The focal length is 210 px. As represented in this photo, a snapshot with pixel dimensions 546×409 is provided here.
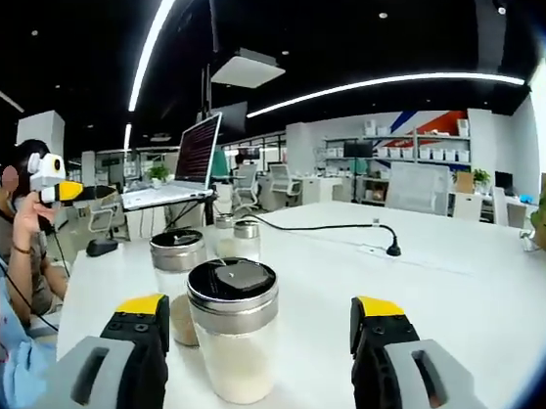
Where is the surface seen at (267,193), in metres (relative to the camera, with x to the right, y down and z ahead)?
(-0.110, -0.231, 4.232)

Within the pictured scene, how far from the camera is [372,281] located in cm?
30.7

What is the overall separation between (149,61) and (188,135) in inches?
105.13

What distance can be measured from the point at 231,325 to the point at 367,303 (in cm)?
7.1

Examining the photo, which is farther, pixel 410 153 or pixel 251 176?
pixel 410 153

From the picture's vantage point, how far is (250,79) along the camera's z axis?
303.4 cm

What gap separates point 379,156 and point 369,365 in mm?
5273

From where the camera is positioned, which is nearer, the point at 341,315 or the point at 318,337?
the point at 318,337

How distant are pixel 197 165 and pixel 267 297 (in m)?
0.62

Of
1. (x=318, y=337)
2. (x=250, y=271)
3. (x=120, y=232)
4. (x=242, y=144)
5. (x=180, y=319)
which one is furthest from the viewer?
(x=242, y=144)

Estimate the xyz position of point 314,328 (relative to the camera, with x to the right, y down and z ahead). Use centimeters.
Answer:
(5.2, 14.9, 21.3)

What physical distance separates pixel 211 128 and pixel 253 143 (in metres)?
5.47

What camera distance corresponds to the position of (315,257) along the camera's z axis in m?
0.42

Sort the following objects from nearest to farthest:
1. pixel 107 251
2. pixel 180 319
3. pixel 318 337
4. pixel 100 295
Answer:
1. pixel 180 319
2. pixel 318 337
3. pixel 100 295
4. pixel 107 251

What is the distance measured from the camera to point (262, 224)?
2.274ft

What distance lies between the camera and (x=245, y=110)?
1.81 metres

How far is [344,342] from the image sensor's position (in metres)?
0.18

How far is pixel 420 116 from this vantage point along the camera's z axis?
142.46 inches

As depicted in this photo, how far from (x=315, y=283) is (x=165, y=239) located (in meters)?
0.25

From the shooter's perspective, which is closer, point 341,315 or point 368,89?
point 341,315

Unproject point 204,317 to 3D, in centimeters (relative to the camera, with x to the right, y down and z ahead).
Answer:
(-3.4, 5.9, 9.1)

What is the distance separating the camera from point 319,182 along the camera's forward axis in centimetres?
340.7

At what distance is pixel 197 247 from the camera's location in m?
0.17
